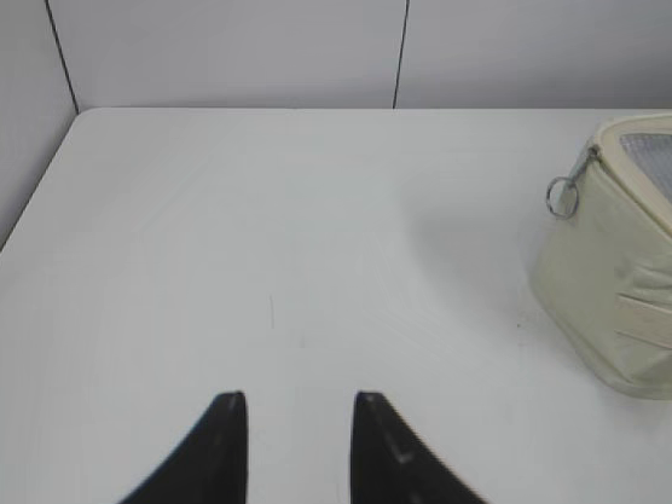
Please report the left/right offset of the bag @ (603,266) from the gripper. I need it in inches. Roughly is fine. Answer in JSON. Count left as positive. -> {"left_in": -8}
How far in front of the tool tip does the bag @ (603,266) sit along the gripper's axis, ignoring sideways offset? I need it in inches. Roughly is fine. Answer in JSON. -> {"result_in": 11}
